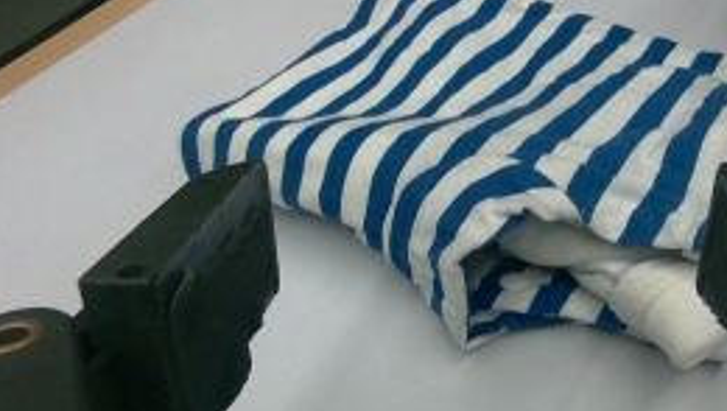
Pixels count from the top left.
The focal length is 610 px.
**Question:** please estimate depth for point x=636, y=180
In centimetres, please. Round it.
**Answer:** About 16 centimetres

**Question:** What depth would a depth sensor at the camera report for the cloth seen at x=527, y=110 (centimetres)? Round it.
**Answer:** About 20 centimetres

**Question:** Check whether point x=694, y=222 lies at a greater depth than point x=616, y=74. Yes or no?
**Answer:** No

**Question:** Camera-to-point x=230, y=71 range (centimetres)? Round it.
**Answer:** About 33 centimetres

